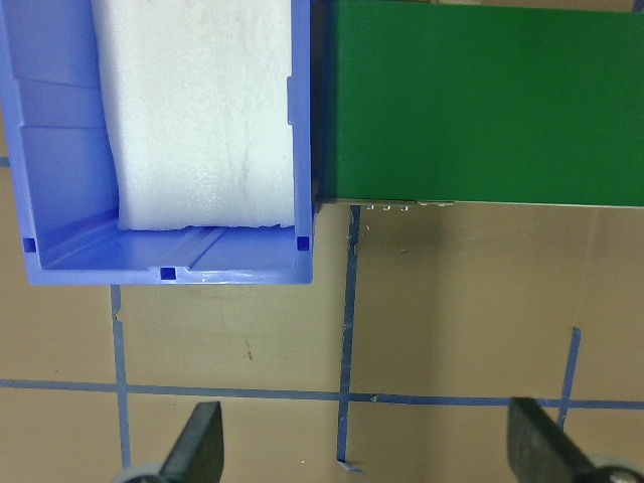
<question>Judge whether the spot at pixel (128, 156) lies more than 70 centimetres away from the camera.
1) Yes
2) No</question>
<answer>2</answer>
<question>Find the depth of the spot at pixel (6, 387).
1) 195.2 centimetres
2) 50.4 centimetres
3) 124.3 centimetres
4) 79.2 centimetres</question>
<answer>2</answer>
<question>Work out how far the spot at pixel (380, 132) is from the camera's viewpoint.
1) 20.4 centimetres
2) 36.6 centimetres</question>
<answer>2</answer>
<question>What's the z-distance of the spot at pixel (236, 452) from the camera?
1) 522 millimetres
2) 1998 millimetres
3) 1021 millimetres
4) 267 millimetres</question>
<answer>1</answer>
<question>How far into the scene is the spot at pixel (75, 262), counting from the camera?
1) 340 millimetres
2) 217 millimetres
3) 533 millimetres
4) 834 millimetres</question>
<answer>1</answer>
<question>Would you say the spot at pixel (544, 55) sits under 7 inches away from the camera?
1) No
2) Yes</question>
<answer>1</answer>
